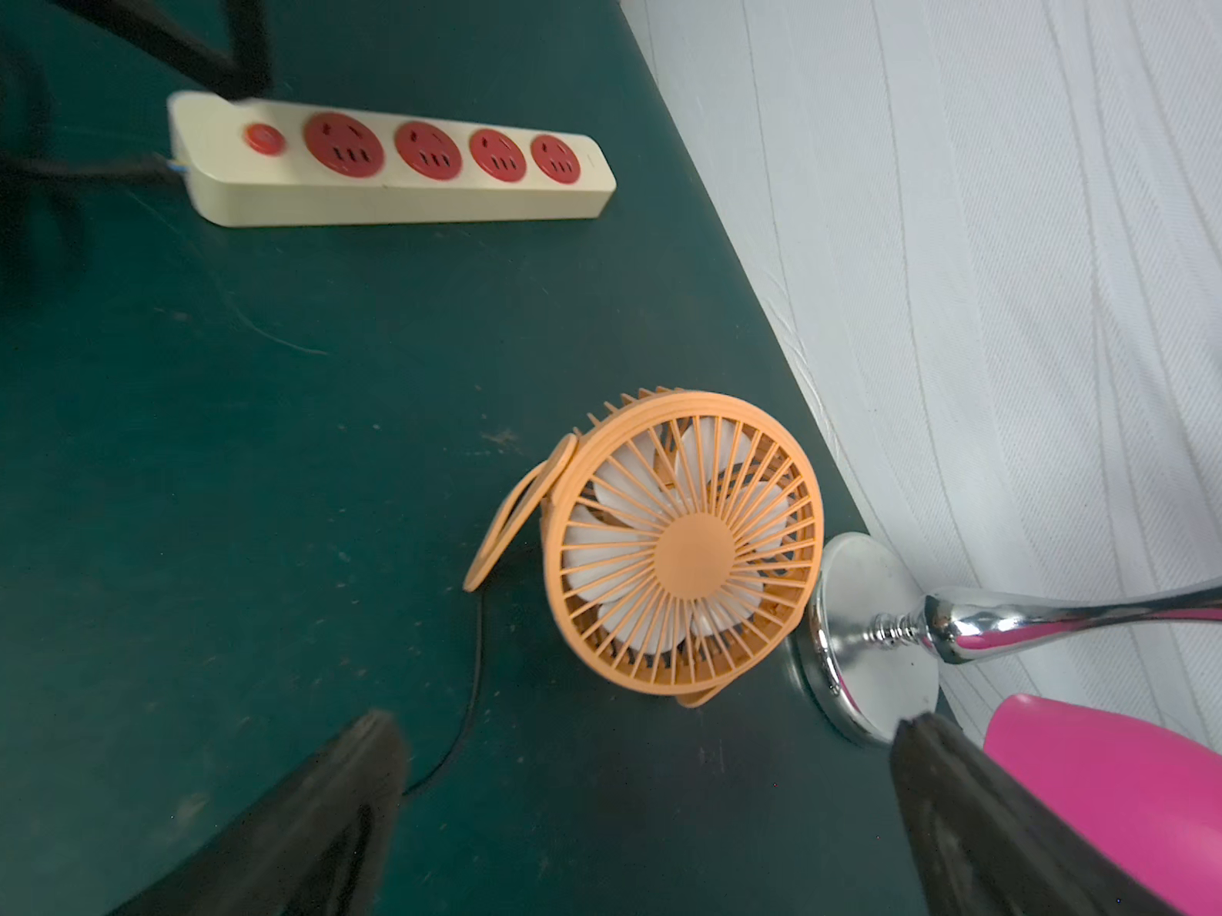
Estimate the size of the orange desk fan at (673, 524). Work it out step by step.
Actual span ~ 12.8 cm
Opposite edges: (586, 663), (749, 404)
Span in pixels = sqrt((749 - 586)**2 + (663 - 404)**2) = 306 px
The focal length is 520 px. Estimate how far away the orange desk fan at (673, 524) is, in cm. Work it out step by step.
Depth = focal length * actual span / span in pixels = 520 * 12.8 / 306 = 21.8 cm
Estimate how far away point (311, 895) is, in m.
0.08
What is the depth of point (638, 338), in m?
0.41
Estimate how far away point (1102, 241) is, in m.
0.35
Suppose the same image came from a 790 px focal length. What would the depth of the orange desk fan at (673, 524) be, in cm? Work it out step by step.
Depth = focal length * actual span / span in pixels = 790 * 12.8 / 306 = 33.0 cm
